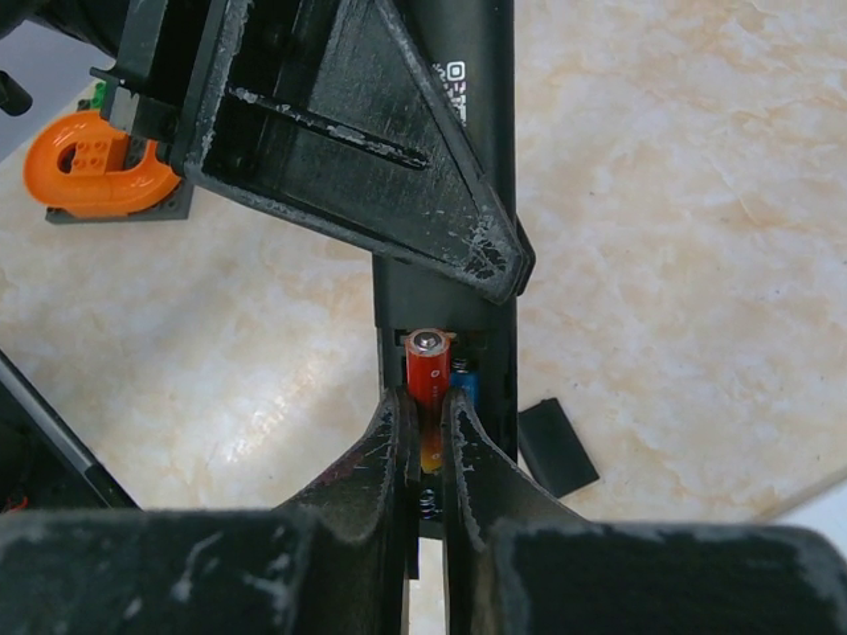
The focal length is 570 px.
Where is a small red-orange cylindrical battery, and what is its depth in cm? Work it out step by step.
Position in the image: (428, 343)
Edge pixels: (427, 328), (427, 471)
Apparent span = 471 - 328 = 143 px
True span ≈ 3.3 cm
Depth = focal length · true span / apparent span = 570 · 3.3 / 143 = 13.2 cm
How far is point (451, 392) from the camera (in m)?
0.135
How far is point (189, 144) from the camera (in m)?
0.133
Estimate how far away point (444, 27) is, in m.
0.140
